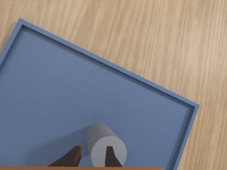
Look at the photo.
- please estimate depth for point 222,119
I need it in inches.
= 11.7
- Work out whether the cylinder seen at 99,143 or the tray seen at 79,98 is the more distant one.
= tray
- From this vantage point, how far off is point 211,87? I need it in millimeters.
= 295
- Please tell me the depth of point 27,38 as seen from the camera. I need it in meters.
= 0.229
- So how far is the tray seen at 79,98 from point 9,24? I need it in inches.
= 5.4
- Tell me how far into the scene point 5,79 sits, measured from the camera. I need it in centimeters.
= 22.1
